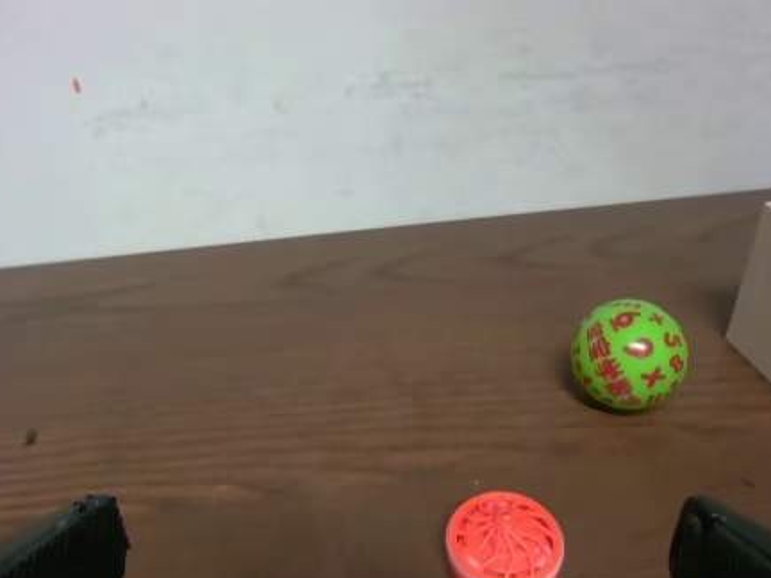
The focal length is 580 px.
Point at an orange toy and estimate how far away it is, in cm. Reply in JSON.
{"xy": [504, 534], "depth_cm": 25.9}
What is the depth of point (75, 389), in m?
0.411
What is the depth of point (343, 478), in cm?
32.6
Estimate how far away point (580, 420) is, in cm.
35.3
